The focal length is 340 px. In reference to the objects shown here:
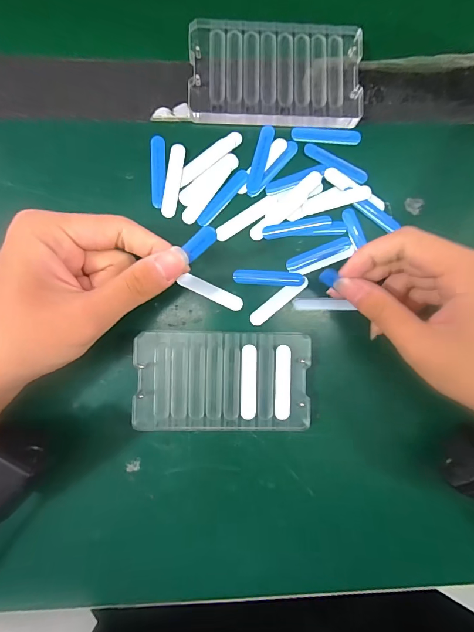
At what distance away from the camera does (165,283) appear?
19.1 cm

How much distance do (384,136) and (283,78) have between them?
0.283 ft

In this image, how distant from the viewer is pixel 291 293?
0.244 metres

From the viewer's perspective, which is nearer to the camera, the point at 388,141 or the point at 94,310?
the point at 94,310

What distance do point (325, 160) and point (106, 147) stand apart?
0.519ft

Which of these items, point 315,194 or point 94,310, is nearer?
point 94,310

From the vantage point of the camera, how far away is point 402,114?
252 mm

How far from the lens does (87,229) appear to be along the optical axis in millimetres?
180

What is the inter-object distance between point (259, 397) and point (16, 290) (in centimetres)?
15.8

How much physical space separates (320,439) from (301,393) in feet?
0.135

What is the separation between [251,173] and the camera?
0.800ft

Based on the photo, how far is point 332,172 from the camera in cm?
24.6

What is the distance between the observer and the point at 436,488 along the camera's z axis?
23.9cm

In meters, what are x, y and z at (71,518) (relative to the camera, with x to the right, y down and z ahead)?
(-0.118, 0.145, 0.240)

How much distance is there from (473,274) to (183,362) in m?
0.177

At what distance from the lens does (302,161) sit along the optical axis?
0.246 m

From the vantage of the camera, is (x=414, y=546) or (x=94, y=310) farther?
(x=414, y=546)

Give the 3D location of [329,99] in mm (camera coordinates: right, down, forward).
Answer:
(66, -153, 238)

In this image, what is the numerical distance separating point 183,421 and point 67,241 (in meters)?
0.135

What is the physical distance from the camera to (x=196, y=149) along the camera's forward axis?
0.792 feet

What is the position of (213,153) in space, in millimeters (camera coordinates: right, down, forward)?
(-17, -117, 242)
